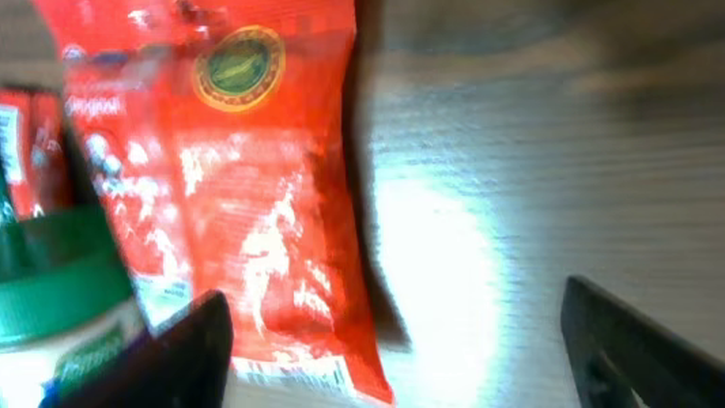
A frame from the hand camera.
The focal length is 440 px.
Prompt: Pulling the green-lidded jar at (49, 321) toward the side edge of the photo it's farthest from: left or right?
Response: right

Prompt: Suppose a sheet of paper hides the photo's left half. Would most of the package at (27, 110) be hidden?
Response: yes

